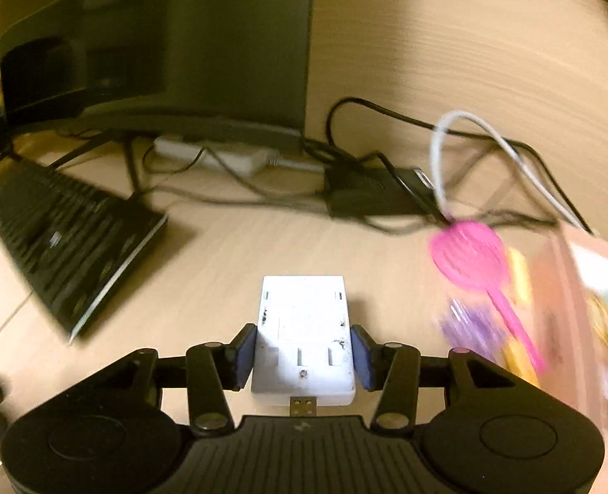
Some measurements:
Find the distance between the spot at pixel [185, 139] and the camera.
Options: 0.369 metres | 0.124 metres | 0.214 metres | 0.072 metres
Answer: 0.369 metres
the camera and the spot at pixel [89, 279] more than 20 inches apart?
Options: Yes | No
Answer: No
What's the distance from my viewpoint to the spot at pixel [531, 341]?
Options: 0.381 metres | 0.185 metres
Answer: 0.185 metres
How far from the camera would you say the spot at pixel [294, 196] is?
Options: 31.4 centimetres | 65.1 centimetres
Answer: 31.4 centimetres
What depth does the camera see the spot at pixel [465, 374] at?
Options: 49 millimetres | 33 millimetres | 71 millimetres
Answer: 71 millimetres
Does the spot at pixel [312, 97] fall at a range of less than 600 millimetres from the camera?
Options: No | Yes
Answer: Yes
